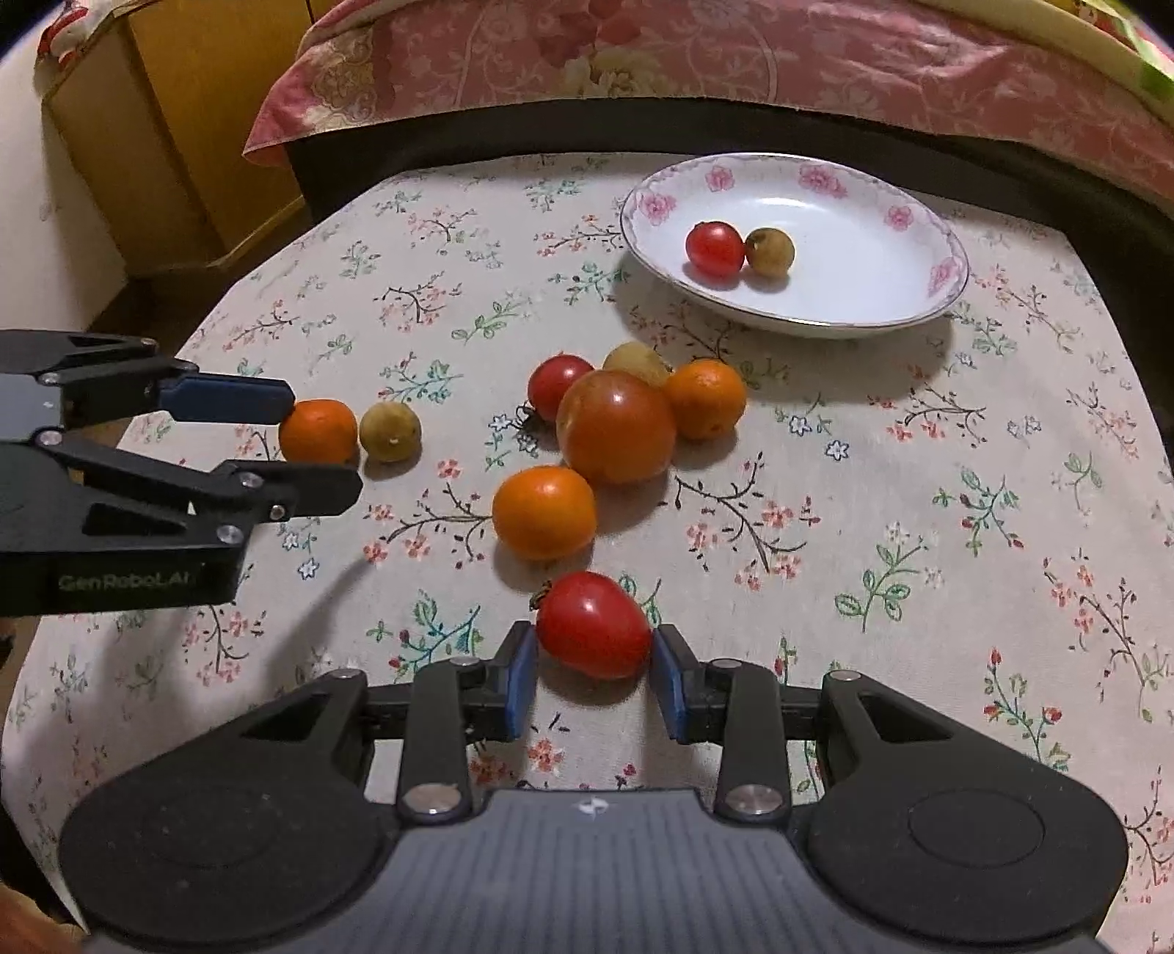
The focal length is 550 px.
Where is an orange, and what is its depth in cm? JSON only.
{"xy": [544, 511], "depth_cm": 16.6}
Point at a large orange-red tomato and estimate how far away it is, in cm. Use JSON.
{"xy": [616, 425], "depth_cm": 17.0}
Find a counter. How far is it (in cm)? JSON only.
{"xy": [954, 515], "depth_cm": 17.1}
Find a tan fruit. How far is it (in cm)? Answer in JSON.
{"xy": [768, 250], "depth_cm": 22.6}
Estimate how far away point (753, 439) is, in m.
0.202
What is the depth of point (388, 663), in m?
0.171
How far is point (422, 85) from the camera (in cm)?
33.6
